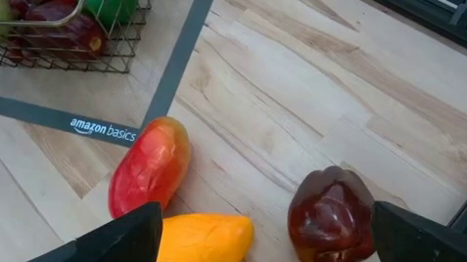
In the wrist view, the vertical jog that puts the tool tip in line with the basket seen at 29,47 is 50 mm up.
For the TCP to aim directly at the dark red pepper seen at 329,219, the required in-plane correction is 57 mm right and 69 mm down.
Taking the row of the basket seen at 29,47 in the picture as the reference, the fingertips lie below it.
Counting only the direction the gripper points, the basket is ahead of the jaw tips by 326 mm.
